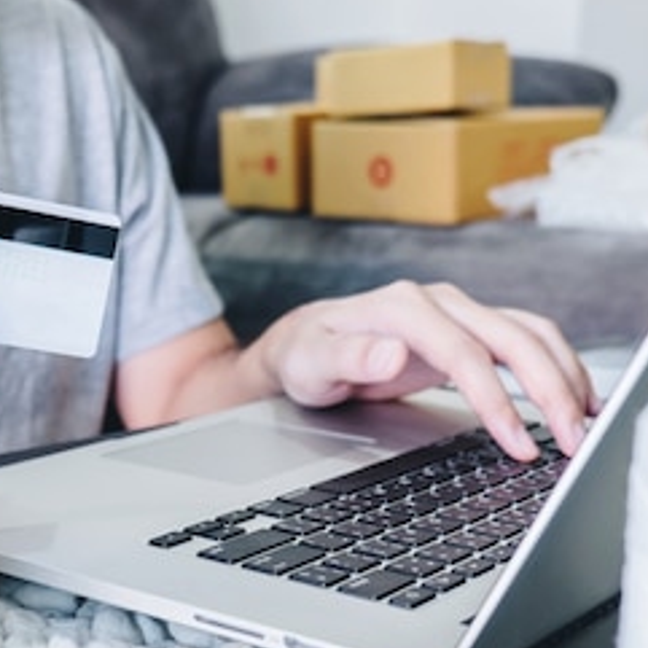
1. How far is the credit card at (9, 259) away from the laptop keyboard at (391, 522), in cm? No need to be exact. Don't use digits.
eighteen centimetres
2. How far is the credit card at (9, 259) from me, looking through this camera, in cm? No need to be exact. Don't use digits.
eighty-nine centimetres
